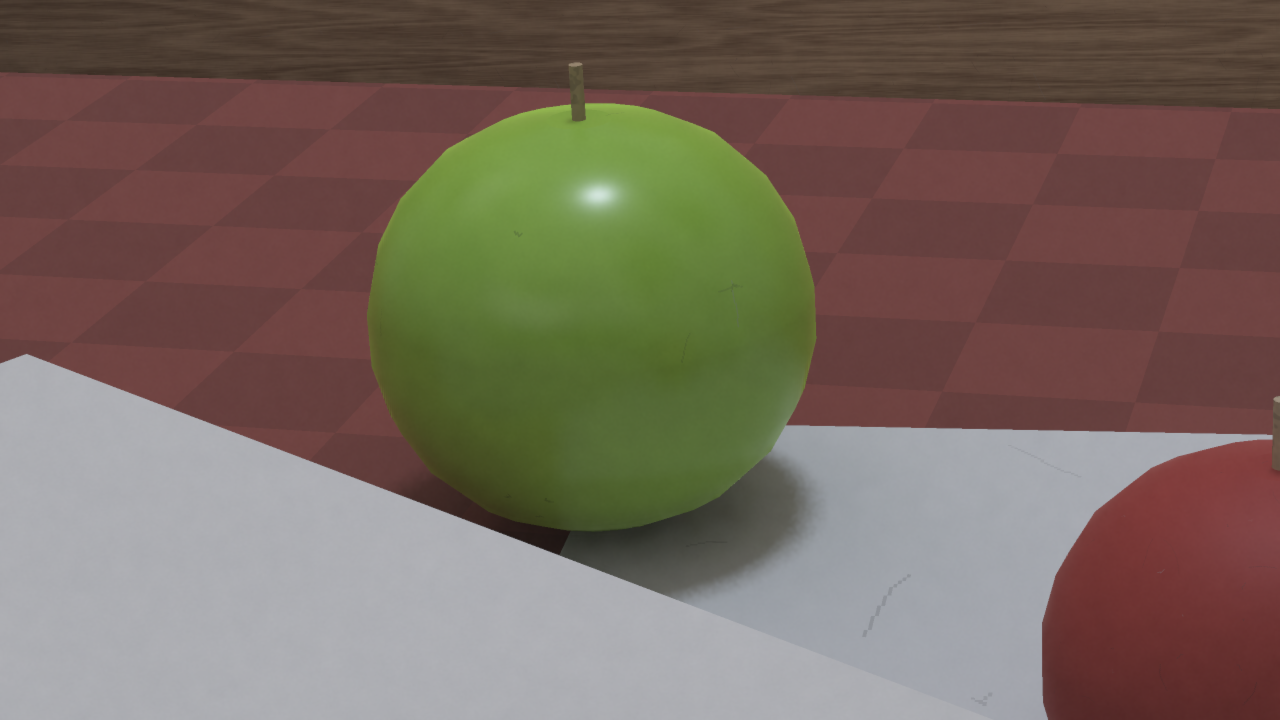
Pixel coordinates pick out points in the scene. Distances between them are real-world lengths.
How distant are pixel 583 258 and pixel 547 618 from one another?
11.9 cm

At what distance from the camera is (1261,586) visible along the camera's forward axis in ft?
1.29

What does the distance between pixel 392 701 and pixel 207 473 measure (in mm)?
83

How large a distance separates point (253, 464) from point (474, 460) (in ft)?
0.24

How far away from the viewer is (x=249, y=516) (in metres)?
0.44

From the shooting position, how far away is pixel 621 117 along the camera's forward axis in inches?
21.01

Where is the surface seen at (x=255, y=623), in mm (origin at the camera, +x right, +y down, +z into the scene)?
(-52, 36, 403)

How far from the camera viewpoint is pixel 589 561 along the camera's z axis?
1.765ft

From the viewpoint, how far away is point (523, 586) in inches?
16.12

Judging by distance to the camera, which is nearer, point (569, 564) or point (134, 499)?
point (569, 564)

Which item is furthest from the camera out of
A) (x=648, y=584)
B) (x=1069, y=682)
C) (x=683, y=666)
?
(x=648, y=584)

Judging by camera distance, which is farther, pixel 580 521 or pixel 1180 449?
pixel 1180 449

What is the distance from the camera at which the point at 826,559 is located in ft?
1.75

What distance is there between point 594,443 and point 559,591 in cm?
10.7

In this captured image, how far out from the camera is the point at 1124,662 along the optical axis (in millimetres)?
402

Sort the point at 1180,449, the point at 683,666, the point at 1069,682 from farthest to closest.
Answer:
the point at 1180,449 → the point at 1069,682 → the point at 683,666

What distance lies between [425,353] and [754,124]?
0.28 m

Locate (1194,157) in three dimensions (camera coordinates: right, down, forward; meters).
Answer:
(0.138, -0.050, 0.740)

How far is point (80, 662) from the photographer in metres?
0.40

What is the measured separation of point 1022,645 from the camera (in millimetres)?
499

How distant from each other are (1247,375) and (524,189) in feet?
0.57

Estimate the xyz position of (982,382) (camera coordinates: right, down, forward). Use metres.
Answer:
(0.071, 0.005, 0.612)

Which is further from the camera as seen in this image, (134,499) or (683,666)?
(134,499)
